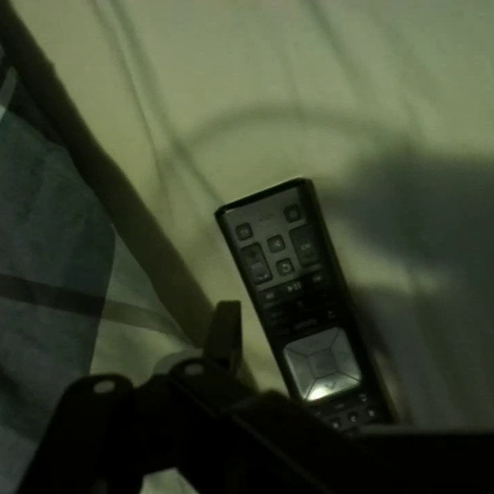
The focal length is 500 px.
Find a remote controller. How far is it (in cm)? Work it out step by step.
Position in the image: (303, 302)
Endpoints: (263, 329), (351, 298)
Apparent span = sqrt((351 - 263)^2 + (329 - 298)^2) = 93 px
True span ≈ 4.8 cm
Depth = focal length * true span / apparent span = 500 * 4.8 / 93 = 25.8 cm
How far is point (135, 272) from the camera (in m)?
0.235
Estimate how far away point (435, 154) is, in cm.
26.3
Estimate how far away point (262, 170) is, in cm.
26.9
